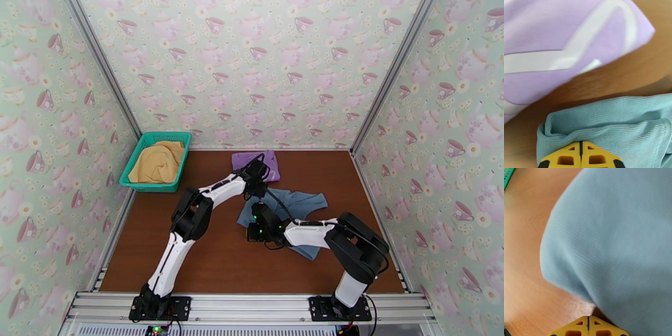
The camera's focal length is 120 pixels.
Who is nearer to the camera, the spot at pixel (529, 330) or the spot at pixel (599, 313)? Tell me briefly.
It's the spot at pixel (599, 313).
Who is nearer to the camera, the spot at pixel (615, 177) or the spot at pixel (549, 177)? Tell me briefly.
It's the spot at pixel (615, 177).
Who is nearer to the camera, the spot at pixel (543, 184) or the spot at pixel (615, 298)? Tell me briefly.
It's the spot at pixel (615, 298).
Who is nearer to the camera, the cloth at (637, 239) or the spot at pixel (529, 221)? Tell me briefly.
It's the cloth at (637, 239).
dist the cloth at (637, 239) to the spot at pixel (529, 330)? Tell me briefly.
It comes to 20.5 centimetres.
